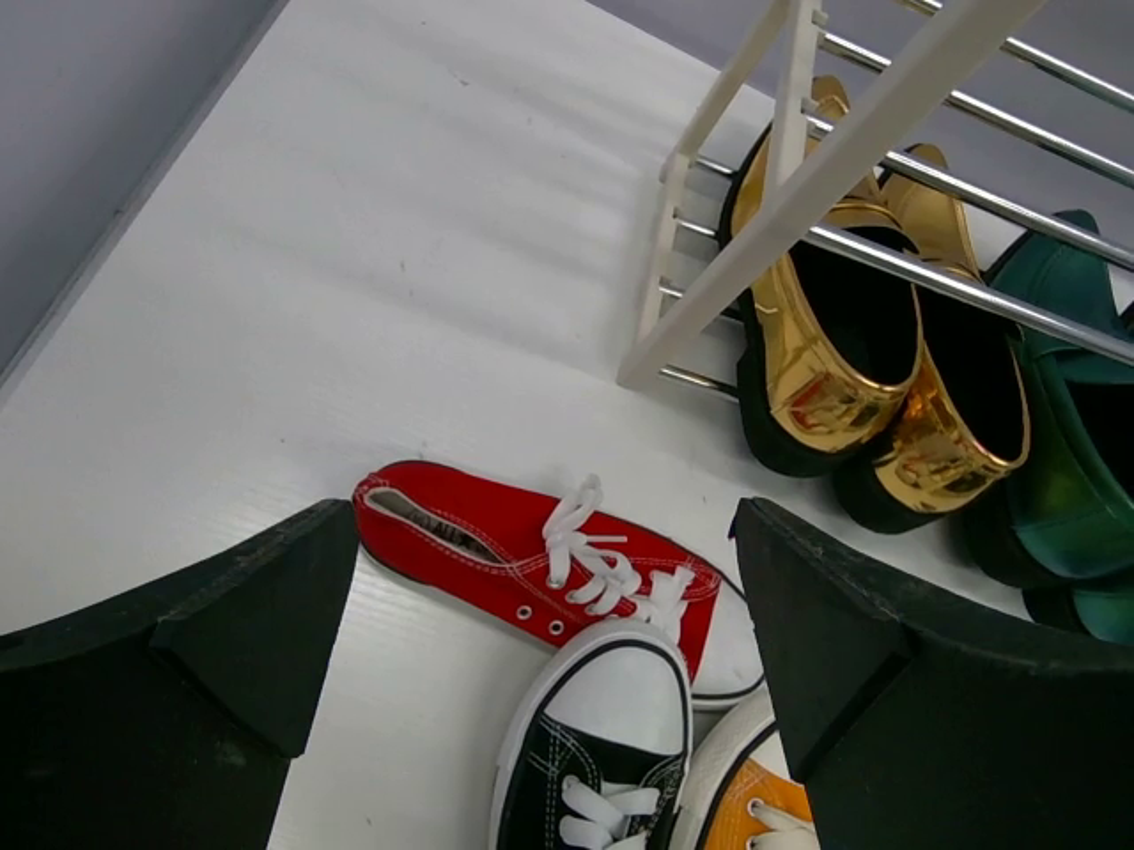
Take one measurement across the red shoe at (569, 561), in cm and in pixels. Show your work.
True span ≈ 9.0 cm
Endpoints: (534, 637), (601, 494)
Span in pixels = sqrt((601 - 534)^2 + (637 - 494)^2) = 158 px
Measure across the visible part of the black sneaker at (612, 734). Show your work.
True span ≈ 9.0 cm
Endpoints: (507, 734), (690, 734)
Span in pixels = 690 - 507 = 183 px
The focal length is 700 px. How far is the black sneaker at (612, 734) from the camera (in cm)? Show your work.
Distance from the camera = focal length * true span / span in pixels = 700 * 9.0 / 183 = 34.4 cm
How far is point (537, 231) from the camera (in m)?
0.476
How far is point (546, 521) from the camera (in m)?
0.375
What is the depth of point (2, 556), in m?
0.337
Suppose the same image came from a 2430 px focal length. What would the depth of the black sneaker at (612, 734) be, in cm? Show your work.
Distance from the camera = focal length * true span / span in pixels = 2430 * 9.0 / 183 = 119.5 cm
